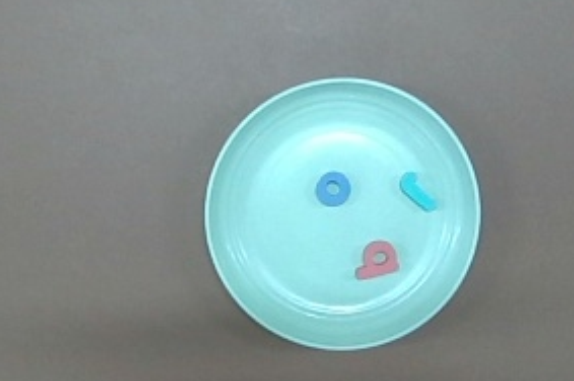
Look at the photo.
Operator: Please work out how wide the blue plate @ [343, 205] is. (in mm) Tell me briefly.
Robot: Width-wise, the blue plate @ [343, 205] comes in at 197 mm.
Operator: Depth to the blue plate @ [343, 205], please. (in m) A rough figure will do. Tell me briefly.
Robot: The distance from the camera to the blue plate @ [343, 205] is 0.58 m.
